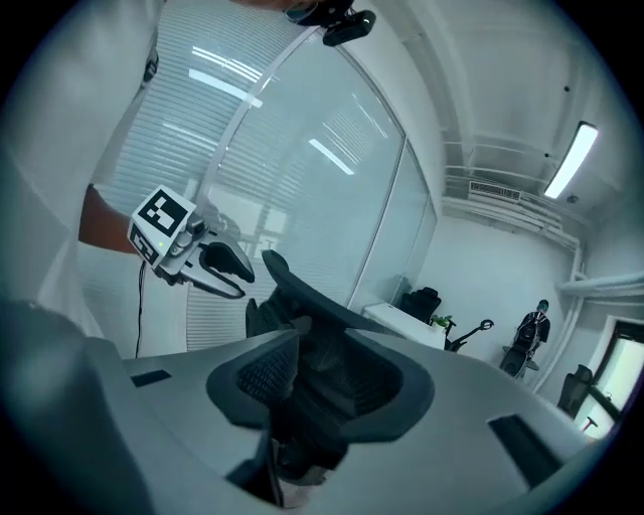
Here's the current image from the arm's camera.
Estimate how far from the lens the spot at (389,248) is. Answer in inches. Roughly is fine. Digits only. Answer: 56
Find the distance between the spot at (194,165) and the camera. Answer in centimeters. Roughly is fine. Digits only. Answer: 37
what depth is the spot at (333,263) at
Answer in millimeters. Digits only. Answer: 956
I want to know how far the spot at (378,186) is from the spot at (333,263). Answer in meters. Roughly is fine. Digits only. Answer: 0.65
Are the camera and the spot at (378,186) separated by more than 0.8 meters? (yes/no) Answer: yes
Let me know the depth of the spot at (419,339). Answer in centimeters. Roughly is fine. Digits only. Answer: 108
